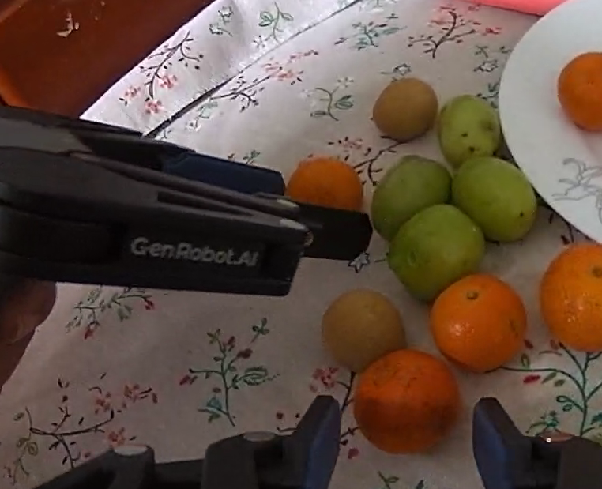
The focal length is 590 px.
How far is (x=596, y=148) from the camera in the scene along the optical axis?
20.7 centimetres

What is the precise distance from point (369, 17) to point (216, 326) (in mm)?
226

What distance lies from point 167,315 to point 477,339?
0.466 ft

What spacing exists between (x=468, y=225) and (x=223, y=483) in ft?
0.449

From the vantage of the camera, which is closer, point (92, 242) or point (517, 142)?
point (92, 242)

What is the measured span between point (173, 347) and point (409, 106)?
146 millimetres

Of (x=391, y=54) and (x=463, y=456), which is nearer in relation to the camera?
(x=463, y=456)

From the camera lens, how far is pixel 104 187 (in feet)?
0.424

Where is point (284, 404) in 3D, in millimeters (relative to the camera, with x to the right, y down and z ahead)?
(-7, 56, 204)

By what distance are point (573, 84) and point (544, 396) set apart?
123 millimetres

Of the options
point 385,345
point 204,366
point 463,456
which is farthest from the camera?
point 204,366

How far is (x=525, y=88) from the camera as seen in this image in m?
0.233

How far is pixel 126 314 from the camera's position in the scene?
26.7 cm

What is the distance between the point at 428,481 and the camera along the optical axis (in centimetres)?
16.5

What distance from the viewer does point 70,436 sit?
23.6 centimetres

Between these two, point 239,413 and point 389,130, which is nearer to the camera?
point 239,413

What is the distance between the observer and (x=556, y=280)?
16.3 cm

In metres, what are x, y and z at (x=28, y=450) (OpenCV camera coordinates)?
(-0.129, 0.091, 0.240)

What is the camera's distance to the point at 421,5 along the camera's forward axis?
1.128ft

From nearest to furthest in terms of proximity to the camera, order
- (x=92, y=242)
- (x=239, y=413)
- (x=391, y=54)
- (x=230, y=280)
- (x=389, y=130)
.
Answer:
(x=92, y=242) → (x=230, y=280) → (x=239, y=413) → (x=389, y=130) → (x=391, y=54)

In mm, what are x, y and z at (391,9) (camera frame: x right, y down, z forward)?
(54, -152, 355)

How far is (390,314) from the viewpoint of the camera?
18.7 cm

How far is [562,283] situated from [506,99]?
101 millimetres
